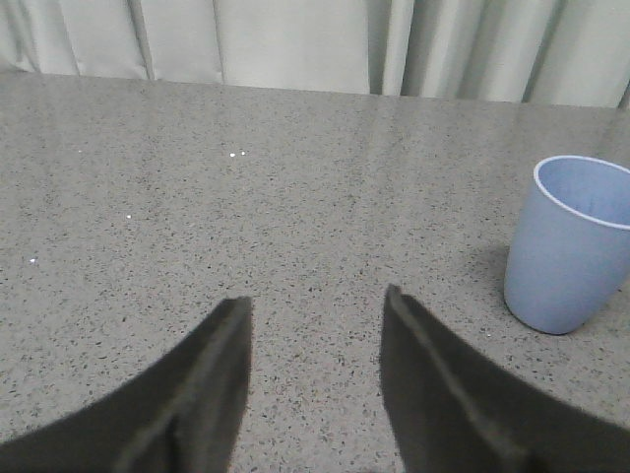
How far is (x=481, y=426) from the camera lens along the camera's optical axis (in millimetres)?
67

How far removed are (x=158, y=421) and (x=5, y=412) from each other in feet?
0.846

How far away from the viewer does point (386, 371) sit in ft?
0.362

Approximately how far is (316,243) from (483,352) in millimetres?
148

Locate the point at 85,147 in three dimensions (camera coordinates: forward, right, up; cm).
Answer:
(48.5, -23.0, 6.7)

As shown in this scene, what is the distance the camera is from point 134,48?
59.9cm

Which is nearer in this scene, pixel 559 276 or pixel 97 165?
pixel 559 276

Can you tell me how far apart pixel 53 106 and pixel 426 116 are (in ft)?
1.437

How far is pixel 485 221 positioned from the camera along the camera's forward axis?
43.7 centimetres

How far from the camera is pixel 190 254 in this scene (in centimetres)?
37.3

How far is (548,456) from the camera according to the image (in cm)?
5.9

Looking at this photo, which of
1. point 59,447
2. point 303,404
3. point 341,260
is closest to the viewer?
point 59,447

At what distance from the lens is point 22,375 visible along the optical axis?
0.281 meters

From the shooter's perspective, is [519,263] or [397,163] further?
[397,163]

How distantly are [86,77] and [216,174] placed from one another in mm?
284

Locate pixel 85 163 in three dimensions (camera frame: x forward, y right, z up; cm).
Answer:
(46.2, -22.0, 4.9)

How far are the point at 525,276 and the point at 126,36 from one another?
0.522m

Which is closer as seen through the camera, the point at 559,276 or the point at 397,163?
the point at 559,276

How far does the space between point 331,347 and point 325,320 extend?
22 mm

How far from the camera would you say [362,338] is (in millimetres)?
321

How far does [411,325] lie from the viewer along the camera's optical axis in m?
0.097

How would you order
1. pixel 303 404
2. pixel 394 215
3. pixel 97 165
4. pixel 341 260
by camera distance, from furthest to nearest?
pixel 97 165, pixel 394 215, pixel 341 260, pixel 303 404

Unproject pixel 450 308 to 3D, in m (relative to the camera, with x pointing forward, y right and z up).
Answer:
(0.348, 0.097, -0.068)
